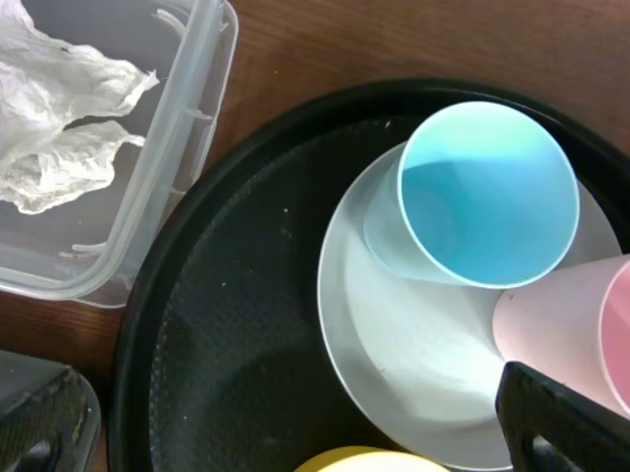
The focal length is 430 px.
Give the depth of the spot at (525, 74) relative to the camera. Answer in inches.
~11.9 in.

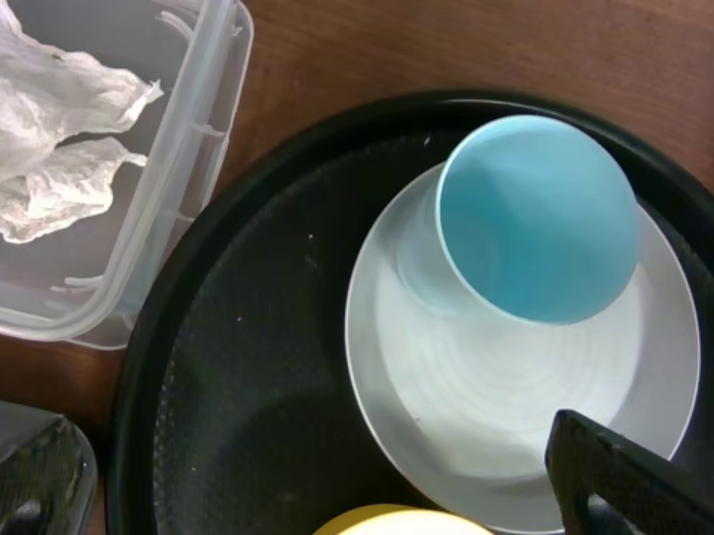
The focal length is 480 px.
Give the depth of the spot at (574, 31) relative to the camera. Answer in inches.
~12.3 in.

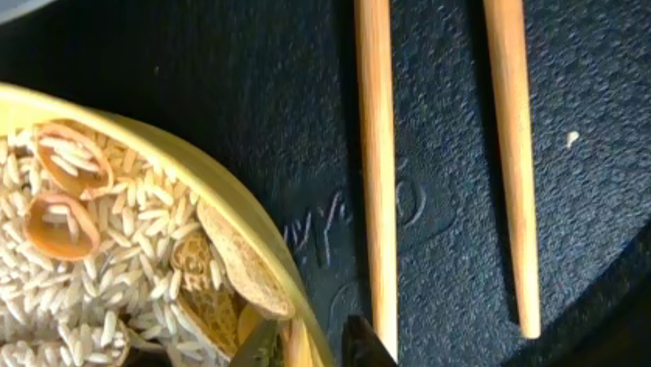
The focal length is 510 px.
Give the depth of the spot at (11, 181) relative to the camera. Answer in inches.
~4.2 in.

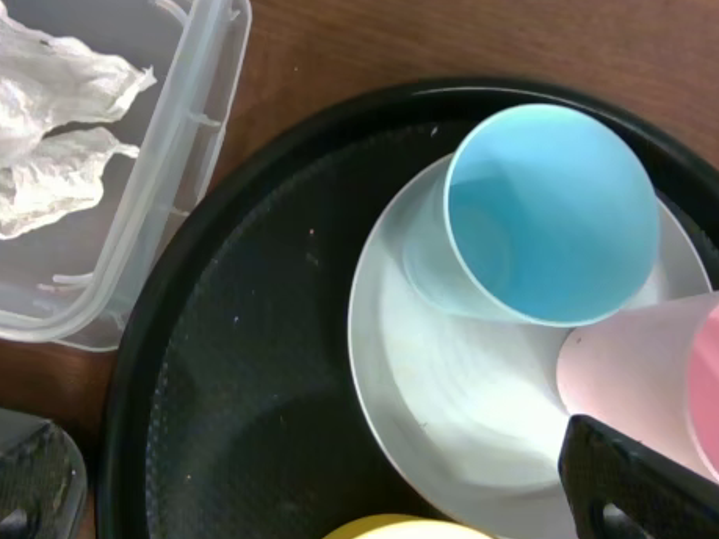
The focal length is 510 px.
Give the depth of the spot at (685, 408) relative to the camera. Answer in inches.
~6.9 in.

